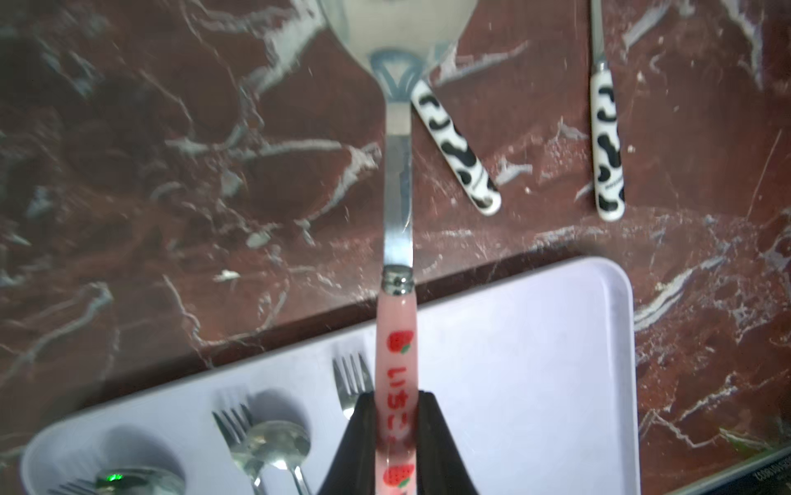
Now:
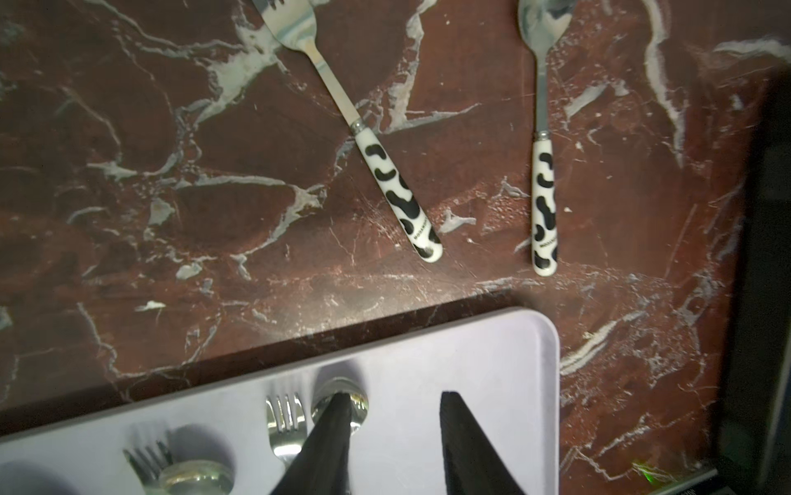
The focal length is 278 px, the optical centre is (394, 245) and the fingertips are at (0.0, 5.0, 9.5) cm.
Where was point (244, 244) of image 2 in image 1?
[306, 209]
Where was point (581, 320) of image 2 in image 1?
[653, 269]
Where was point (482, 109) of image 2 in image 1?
[533, 48]
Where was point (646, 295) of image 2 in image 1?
[726, 239]
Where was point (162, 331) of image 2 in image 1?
[238, 299]
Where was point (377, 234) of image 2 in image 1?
[432, 190]
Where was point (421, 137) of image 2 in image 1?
[472, 85]
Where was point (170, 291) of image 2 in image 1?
[243, 260]
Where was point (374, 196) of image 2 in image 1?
[427, 151]
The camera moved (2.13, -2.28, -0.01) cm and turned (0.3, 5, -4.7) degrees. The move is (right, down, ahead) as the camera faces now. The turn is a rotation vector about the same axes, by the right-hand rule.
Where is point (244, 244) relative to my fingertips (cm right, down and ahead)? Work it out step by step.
Match in image 1: (306, 209)
Lens distortion: small
With the camera's turn undone = (306, 209) rotated by (-0.3, -5, 4.7) degrees = (282, 201)
Disparity in y = 201 - 244 = -43 px
Pixels from centre = 201 - 245 = -44 px
Depth = (focal length * move down - pixels from centre * move ahead) / disparity = (278 * (-2.28) - (-44) * (-0.01)) / (-43) = (-633.84 - 0.44) / (-43) = -634.28 / (-43) = 14.8 cm
Right of the camera = (x - centre x) * depth / focal length = (244 - 394) * 14.8 / 278 = -8.0 cm
Down from the camera = (y - centre y) * depth / focal length = (244 - 245) * 14.8 / 278 = -0.1 cm
From the fingertips = (right, down, depth) - fingertips = (-8.0, -0.1, 14.8) - (0.0, 5.0, 9.5) = (-8.0, -5.1, 5.3) cm
Between the fingers? no
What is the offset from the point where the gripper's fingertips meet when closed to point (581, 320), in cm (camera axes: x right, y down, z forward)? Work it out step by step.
Match in image 1: (653, 269)
Lens distortion: small, but non-square pixels can throw off triangulation
Estimated depth ~ 21.8 cm
Right of the camera ~ 14.7 cm
Down from the camera ~ 5.5 cm
From the fingertips = (right, down, depth) - fingertips = (14.7, 5.5, 21.8) - (0.0, 5.0, 9.5) = (14.7, 0.5, 12.3) cm
Between the fingers? no
